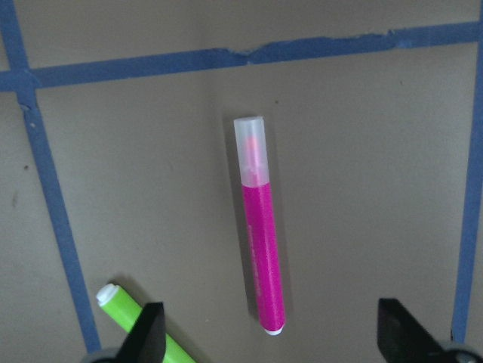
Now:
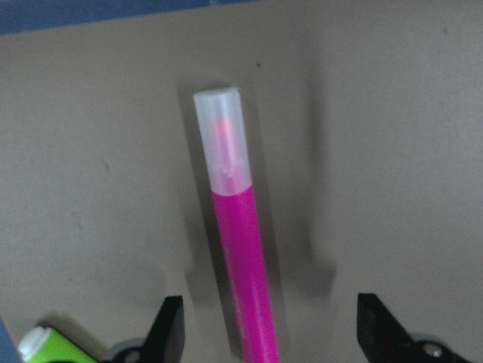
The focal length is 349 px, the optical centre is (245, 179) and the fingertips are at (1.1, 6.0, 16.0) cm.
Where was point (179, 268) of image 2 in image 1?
[215, 241]
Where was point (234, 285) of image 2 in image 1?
[254, 252]
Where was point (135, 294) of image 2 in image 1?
[181, 262]
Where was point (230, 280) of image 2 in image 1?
[251, 250]
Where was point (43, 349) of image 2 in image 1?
[114, 299]
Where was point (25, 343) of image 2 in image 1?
[101, 294]
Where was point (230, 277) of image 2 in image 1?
[251, 248]
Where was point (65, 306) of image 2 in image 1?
[130, 269]
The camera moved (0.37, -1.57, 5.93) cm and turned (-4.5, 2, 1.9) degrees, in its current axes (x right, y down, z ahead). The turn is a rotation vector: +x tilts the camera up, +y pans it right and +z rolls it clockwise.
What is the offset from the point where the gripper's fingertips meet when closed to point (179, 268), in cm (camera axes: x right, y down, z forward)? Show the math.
Match in image 1: (215, 241)
Lens distortion: small
Corrected for the turn = (215, 241) rotated by (4.5, -2, -1.9) degrees = (205, 214)
Parallax in y = 214 - 268 = -54 px
Pixels from centre = 214 - 179 = 35 px
Depth = (focal length * move down - pixels from centre * move ahead) / parallax = (349 * (-1.57) - 35 * 5.93) / (-54) = (-547.93 - 207.55) / (-54) = -755.48 / (-54) = 14.0 cm
Right of the camera = (x - centre x) * depth / focal length = (179 - 245) * 14.0 / 349 = -2.6 cm
Down from the camera = (y - centre y) * depth / focal length = (268 - 179) * 14.0 / 349 = 3.6 cm
Offset = (right, down, depth) - fingertips = (-2.6, 3.6, 14.0) - (1.1, 6.0, 16.0) = (-3.7, -2.4, -2.0) cm
Would the fingertips close on that exact spot? no
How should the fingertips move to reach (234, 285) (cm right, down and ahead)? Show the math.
Match in image 1: (254, 252)
Lens distortion: small
Corrected for the turn = (254, 252) rotated by (4.5, -2, -1.9) degrees = (244, 224)
Parallax in y = 224 - 285 = -61 px
Pixels from centre = 224 - 179 = 45 px
Depth = (focal length * move down - pixels from centre * move ahead) / parallax = (349 * (-1.57) - 45 * 5.93) / (-61) = (-547.93 - 266.85) / (-61) = -814.78 / (-61) = 13.4 cm
Right of the camera = (x - centre x) * depth / focal length = (234 - 245) * 13.4 / 349 = -0.4 cm
Down from the camera = (y - centre y) * depth / focal length = (285 - 179) * 13.4 / 349 = 4.1 cm
Offset = (right, down, depth) - fingertips = (-0.4, 4.1, 13.4) - (1.1, 6.0, 16.0) = (-1.5, -1.9, -2.6) cm
Would the fingertips close on that exact spot? no
